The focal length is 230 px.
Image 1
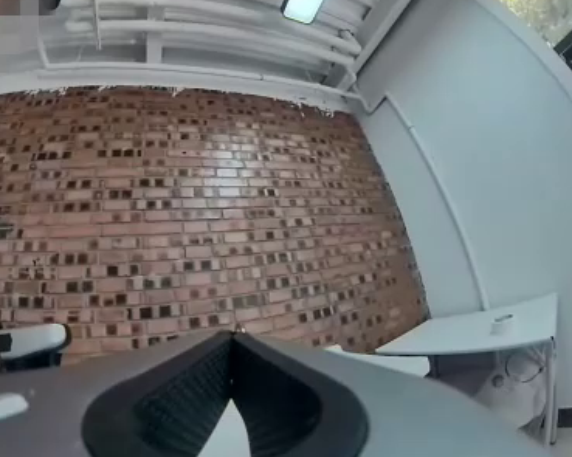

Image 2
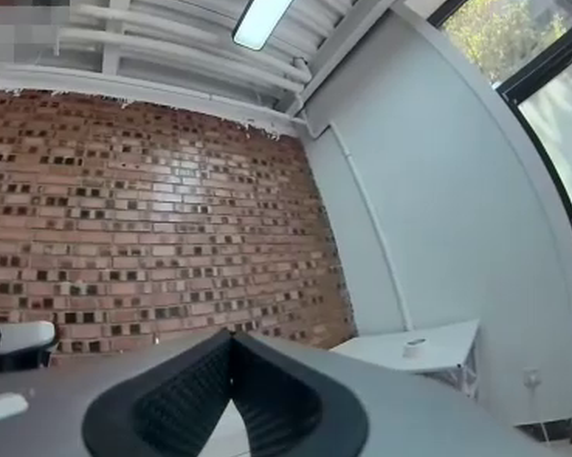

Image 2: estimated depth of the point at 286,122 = 213.5 cm
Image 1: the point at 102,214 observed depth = 83.5 cm
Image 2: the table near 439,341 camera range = 98.0 cm
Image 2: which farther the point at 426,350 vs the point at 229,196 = The point at 229,196
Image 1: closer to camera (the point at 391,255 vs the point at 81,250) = The point at 81,250
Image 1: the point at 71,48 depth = 96.7 cm
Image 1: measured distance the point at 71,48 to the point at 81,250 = 158.2 cm
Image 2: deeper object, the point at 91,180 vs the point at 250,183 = The point at 250,183
